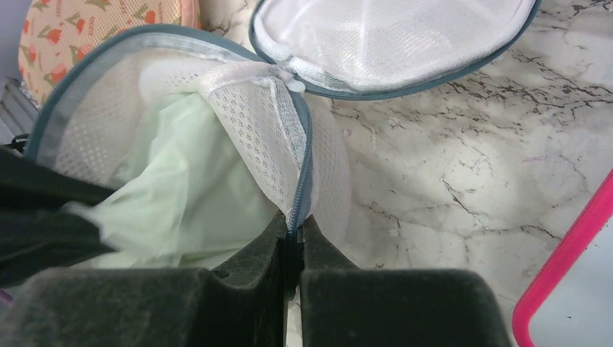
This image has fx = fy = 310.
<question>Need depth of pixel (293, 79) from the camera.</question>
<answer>It's roughly 14.3 cm from the lens.</answer>
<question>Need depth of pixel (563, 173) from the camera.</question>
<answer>It's roughly 16.5 cm from the lens.</answer>
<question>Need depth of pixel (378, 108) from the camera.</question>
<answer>It's roughly 21.6 cm from the lens.</answer>
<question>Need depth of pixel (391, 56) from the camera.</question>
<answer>It's roughly 14.2 cm from the lens.</answer>
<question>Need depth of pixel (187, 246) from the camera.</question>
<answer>It's roughly 12.4 cm from the lens.</answer>
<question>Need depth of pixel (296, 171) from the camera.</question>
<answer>It's roughly 12.8 cm from the lens.</answer>
